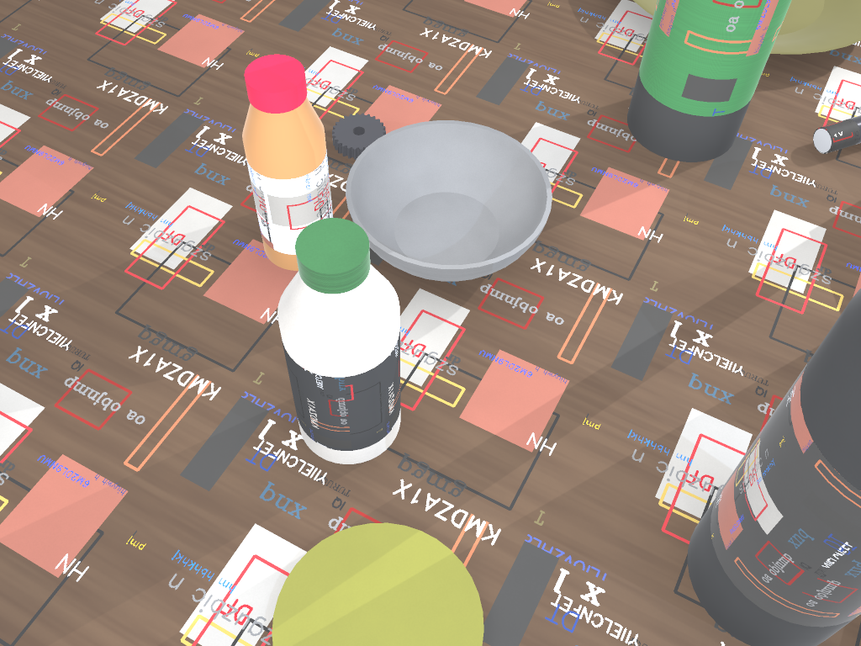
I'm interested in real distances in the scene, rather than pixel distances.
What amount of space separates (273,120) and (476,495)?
0.216 m

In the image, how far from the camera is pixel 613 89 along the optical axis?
632 mm

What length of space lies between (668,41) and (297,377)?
0.316 m

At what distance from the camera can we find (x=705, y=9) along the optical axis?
1.642 ft

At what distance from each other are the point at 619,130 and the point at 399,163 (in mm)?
164

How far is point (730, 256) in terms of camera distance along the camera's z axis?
0.540m

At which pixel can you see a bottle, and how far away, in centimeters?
(284, 156), 45.1 centimeters

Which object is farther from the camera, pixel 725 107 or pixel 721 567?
pixel 725 107

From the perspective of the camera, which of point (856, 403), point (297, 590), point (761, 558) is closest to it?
point (856, 403)

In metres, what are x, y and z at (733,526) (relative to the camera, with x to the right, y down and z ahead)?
(0.127, 0.085, 0.364)

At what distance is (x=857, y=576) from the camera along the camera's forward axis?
0.320 m

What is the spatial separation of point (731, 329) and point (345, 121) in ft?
0.936

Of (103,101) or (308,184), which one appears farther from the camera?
(103,101)

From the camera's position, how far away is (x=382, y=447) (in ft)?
1.477

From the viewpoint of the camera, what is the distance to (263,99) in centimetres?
42.9

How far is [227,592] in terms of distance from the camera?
0.410 meters

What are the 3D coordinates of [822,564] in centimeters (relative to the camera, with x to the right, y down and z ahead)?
(14.6, 9.0, 32.3)

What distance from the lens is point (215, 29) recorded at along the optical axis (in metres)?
0.662
